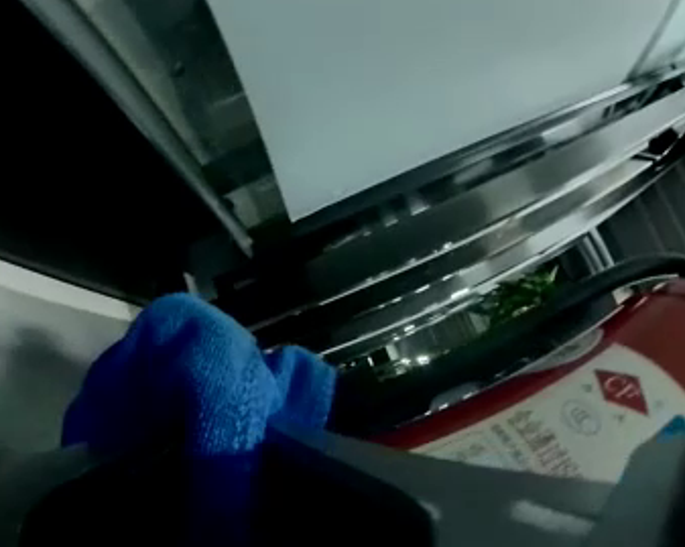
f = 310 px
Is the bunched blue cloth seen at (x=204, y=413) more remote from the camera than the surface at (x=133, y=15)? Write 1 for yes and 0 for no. 0
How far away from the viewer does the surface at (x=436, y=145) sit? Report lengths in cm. 31.4 centimetres
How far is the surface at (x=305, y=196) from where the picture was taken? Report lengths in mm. 298 millimetres
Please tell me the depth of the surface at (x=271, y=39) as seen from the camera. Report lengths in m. 0.142 metres
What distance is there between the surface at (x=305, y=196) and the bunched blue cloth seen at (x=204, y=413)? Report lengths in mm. 252 millimetres
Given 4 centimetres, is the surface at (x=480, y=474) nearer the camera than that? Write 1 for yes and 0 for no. 0
